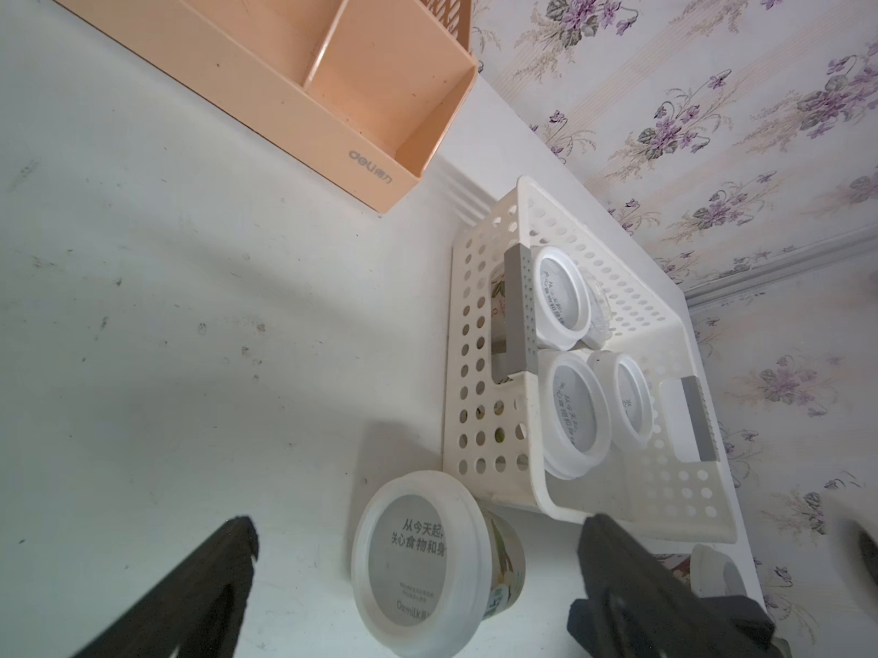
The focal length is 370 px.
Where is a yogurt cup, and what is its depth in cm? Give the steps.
Position in the image: (436, 556)
Edges: (363, 513), (485, 618)
Apparent span = sqrt((485 - 363)**2 + (618 - 513)**2) = 161 px
Actual span ~ 6.6 cm
Depth = focal length * actual span / apparent span = 370 * 6.6 / 161 = 15.2 cm
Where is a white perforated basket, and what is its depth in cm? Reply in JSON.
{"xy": [667, 499], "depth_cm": 36.1}
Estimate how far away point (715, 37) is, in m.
0.449
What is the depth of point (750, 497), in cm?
68.5
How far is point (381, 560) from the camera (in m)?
0.168
